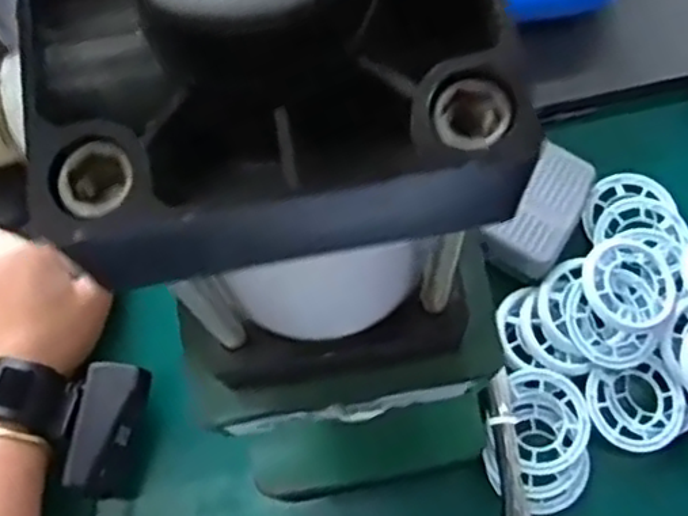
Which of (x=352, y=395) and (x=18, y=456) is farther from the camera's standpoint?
(x=18, y=456)

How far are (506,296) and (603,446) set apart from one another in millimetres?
102

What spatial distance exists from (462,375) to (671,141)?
1.206 feet

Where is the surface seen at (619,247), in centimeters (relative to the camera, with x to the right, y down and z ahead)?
(16.5, -0.6, 49.6)

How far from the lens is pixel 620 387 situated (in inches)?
19.25

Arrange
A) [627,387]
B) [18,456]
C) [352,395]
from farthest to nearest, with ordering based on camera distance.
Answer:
[627,387] → [18,456] → [352,395]

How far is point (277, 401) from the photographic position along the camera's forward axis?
25.3cm

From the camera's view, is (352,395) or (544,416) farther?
(544,416)

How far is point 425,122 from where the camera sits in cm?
11.9

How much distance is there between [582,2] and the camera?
50.8 cm

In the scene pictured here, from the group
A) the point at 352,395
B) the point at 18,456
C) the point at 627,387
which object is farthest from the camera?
the point at 627,387

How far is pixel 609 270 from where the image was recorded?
488 mm

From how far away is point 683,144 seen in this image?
1.812ft

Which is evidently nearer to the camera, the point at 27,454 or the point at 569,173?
the point at 27,454

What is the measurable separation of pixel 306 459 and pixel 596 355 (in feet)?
0.58

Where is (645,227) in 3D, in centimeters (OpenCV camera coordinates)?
(18.5, -1.9, 50.9)

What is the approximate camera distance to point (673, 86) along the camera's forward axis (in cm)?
54.2

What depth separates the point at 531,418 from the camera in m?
0.48

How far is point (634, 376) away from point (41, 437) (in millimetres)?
335

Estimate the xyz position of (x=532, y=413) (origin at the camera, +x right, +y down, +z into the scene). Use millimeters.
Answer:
(109, 90, 480)

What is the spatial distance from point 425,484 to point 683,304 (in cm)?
18.3

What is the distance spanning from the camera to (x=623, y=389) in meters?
0.49
